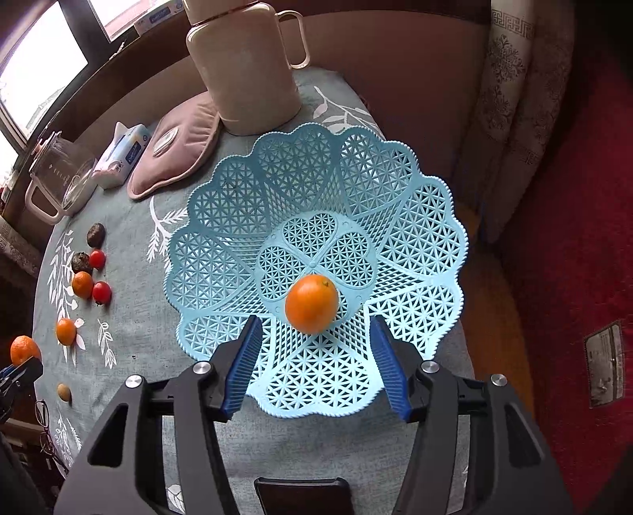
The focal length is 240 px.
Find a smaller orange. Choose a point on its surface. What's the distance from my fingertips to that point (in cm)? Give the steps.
Where the fingertips would meet: pixel (316, 327), depth ≈ 12.9 cm
Smaller orange: pixel (311, 303), depth ≈ 14.8 cm
Forward = object depth − fingertip depth = 14.8 − 12.9 = 1.9 cm
Right of the fingertips ≈ -0.3 cm
Down from the fingertips ≈ -1.0 cm
Total distance = √(forward² + right² + down²) = √(1.9² + (-0.3)² + (-1.0)²) = 2.2 cm
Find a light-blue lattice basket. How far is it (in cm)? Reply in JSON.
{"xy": [396, 198], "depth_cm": 19.0}
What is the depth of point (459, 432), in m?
0.128
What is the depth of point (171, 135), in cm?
27.6
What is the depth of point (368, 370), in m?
0.138
